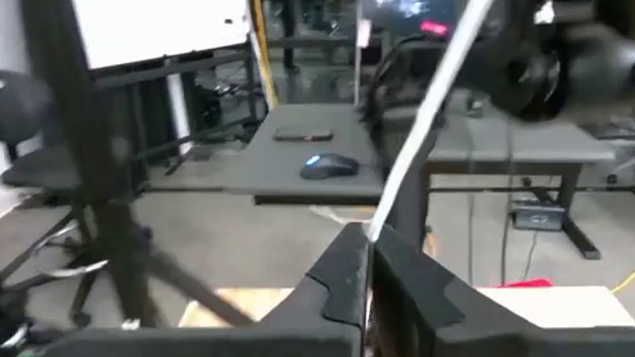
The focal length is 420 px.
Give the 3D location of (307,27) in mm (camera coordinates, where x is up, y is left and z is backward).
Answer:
(1274, 79, -3470)

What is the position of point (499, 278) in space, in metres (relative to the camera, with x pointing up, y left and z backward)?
(-0.483, -0.883, -1.989)

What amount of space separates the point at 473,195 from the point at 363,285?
112.69 inches

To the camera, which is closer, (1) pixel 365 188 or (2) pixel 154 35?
(1) pixel 365 188

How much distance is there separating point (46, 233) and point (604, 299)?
106.27 inches

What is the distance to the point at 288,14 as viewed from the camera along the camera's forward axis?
134.91 inches

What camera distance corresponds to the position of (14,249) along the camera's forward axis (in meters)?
2.300

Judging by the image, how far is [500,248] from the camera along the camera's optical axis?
87.12 inches

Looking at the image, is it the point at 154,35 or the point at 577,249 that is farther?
the point at 154,35

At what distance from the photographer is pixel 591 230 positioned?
2328 millimetres

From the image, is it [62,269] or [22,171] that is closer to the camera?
[22,171]

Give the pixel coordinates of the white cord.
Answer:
(424,113)

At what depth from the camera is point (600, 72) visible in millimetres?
200

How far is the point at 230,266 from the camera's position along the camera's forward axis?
209.5cm

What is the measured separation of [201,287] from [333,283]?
1.764ft

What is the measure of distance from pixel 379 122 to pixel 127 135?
2.518 m

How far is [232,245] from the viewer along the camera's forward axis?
7.406ft

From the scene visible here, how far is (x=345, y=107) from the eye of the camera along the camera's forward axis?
1308 millimetres
